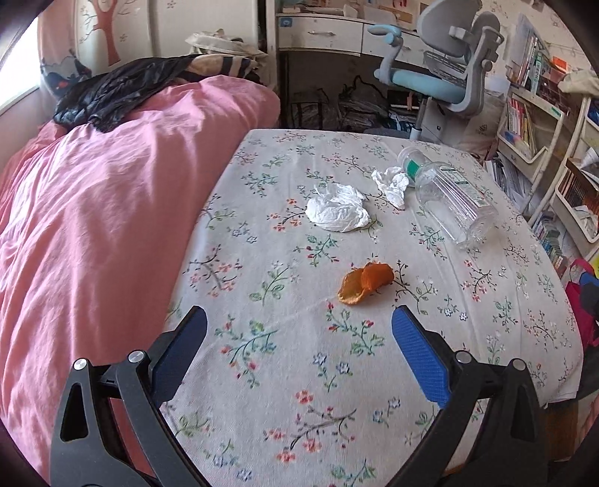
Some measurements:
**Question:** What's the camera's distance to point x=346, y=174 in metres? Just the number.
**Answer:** 0.302

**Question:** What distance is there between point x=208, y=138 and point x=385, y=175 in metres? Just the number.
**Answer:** 0.270

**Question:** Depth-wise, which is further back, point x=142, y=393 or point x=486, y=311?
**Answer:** point x=486, y=311

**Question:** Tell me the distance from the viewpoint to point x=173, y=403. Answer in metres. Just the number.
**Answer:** 0.113

